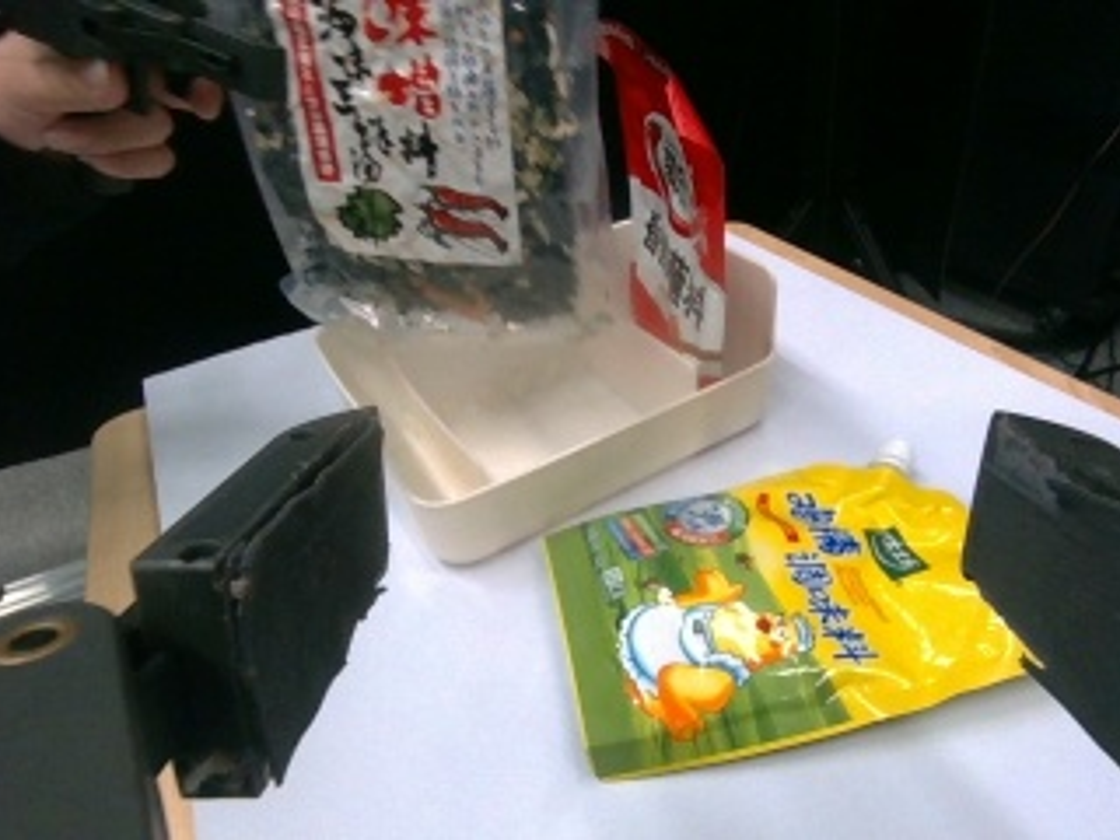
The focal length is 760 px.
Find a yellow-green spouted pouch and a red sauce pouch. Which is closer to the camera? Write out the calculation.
Yellow-green spouted pouch: pixel (771, 603), depth ≈ 32.2 cm
Red sauce pouch: pixel (673, 194), depth ≈ 37.5 cm
Compare the depths: 32.2 < 37.5
Answer: yellow-green spouted pouch
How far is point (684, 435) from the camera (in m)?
0.419
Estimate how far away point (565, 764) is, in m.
0.295
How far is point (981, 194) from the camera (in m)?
1.507
